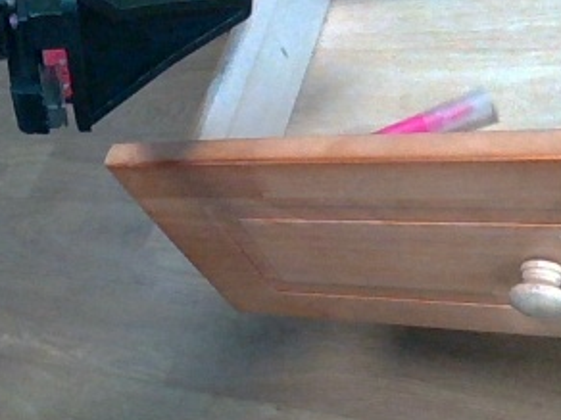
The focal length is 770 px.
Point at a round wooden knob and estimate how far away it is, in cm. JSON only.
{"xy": [540, 296], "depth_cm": 31.0}
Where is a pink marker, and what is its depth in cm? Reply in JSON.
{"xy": [471, 112], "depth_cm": 41.7}
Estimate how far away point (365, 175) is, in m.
0.299
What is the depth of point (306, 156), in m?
0.302
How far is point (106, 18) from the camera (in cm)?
25.5
